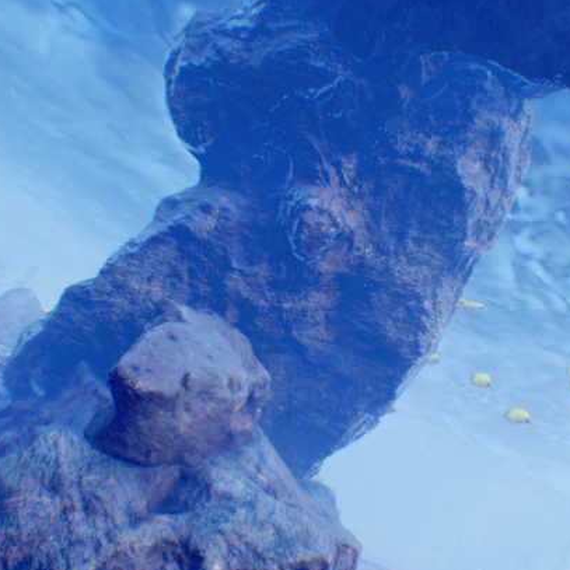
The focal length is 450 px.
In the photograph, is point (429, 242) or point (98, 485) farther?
point (429, 242)

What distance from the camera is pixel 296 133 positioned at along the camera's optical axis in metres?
8.13

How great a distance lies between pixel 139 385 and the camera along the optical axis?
16.7ft

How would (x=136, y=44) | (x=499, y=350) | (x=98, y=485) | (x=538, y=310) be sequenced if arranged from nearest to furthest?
(x=98, y=485) < (x=136, y=44) < (x=538, y=310) < (x=499, y=350)

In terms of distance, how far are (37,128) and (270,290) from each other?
21.8 metres

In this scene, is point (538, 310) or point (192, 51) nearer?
point (192, 51)

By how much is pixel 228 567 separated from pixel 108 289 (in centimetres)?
508

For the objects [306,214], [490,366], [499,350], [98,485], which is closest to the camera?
[98,485]

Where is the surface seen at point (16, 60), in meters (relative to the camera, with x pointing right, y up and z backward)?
(-10.43, 8.83, -19.60)

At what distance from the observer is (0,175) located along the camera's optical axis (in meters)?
36.2

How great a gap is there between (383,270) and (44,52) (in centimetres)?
1628

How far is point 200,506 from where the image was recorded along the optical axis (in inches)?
212

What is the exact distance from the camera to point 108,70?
16.8 meters

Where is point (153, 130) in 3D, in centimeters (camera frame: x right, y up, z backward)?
(-510, 613, -1897)

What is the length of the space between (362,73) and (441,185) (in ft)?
7.99

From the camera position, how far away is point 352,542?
647cm

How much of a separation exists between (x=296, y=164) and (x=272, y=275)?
2.09 meters

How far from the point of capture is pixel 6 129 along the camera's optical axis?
88.7ft

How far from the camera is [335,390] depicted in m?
9.43

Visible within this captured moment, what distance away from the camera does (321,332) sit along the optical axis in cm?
903

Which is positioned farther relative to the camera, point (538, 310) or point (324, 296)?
point (538, 310)

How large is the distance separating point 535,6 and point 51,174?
3050cm

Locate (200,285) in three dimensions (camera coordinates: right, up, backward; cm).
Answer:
(-146, -1, -836)
